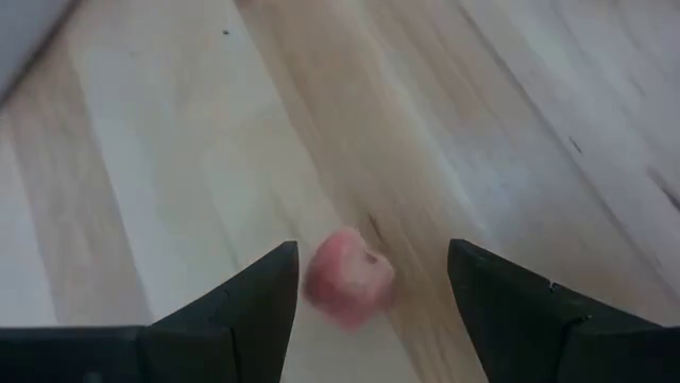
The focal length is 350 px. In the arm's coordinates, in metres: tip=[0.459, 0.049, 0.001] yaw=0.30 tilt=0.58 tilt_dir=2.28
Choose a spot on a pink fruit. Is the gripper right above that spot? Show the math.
Pink fruit: pixel (347, 279)
Going straight down, the gripper lands at: (375, 252)
Gap right in the picture ≈ -0.008 m
Gap up in the picture ≈ -0.008 m
Picture right, in the arm's axes = (cos(yaw), sin(yaw)) = (cos(0.30), sin(0.30)) = (0.955, 0.296)
Picture up, in the arm's axes = (-sin(yaw), cos(yaw)) = (-0.296, 0.955)
Move = gap right × picture right + gap up × picture up = -0.008 × (0.955, 0.296) + (-0.008) × (-0.296, 0.955) = (-0.005, -0.010) m
New position = tip + move = (0.459, 0.049) + (-0.005, -0.010) = (0.454, 0.039) m
Length of the move = √((-0.005)² + (-0.010)²) = 0.011 m
Lined up (within 0.02 m)? 0.011 < 0.02, so yes
